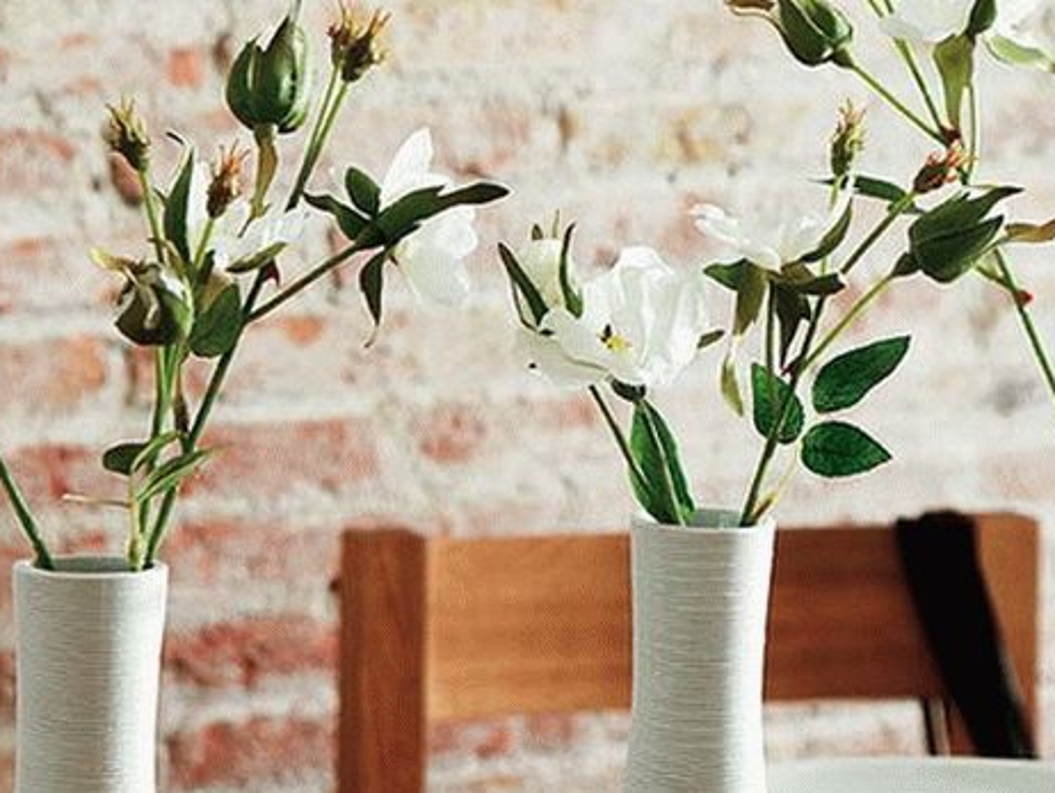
Which is farther from the spot the photo was taken from, pixel <866, 540> or pixel <530, 275>?
A: pixel <530, 275> B: pixel <866, 540>
Answer:
B: pixel <866, 540>
Let me know the depth of the chair backrest.
A: 6.8 m B: 2.5 m C: 4.9 m D: 3.5 m
Answer:
B: 2.5 m
Along the viewing direction, how far away is pixel <272, 574>?
A: 0.5 m B: 2.8 m C: 1.5 m D: 0.8 m
Answer:
B: 2.8 m
